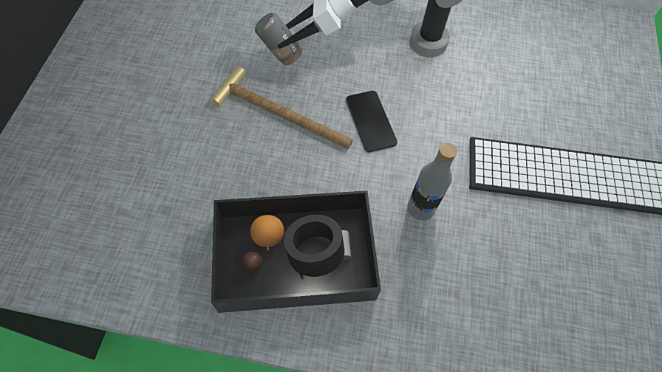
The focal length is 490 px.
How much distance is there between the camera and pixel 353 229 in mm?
998

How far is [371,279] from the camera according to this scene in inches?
37.29

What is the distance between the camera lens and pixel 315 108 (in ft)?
3.74

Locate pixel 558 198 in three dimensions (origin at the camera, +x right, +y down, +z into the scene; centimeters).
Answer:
(48.7, 2.8, 103.8)

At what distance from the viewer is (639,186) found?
1053mm

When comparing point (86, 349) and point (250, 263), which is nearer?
point (250, 263)

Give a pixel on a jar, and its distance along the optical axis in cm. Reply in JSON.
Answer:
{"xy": [275, 36], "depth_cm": 107.6}

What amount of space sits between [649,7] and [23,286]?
1.65 metres

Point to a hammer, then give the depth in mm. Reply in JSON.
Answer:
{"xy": [275, 108], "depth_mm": 1107}

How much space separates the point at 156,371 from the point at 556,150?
1474 mm

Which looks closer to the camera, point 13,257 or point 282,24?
point 13,257

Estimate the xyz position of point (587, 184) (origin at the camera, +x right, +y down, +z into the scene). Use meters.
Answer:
(0.555, -0.002, 1.050)

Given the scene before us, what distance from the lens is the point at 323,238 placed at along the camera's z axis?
987 millimetres

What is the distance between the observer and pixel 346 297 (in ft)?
2.93

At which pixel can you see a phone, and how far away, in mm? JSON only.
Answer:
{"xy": [371, 121], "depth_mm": 1119}

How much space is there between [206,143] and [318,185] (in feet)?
0.89

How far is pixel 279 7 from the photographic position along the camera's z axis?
4.225 ft

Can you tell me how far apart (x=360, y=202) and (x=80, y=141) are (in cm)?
63.4

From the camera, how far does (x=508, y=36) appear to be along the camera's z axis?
126.8 cm

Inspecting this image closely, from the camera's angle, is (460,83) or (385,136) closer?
(385,136)
